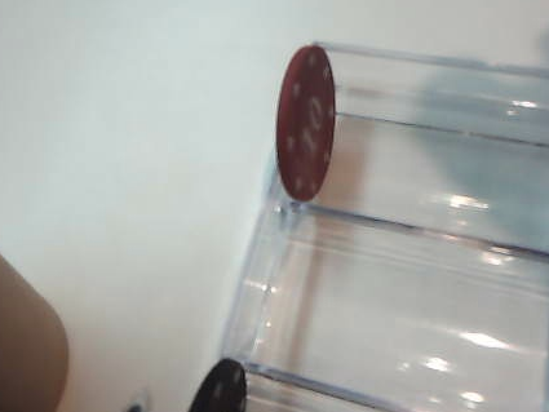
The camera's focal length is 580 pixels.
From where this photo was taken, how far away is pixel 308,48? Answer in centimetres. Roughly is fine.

14 centimetres

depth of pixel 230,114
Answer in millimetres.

175 millimetres

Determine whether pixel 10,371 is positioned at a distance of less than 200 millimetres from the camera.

yes

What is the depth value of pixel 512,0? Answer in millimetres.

185 millimetres

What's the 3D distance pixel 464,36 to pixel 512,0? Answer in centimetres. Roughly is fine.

2 centimetres

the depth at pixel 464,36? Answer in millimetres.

181 millimetres

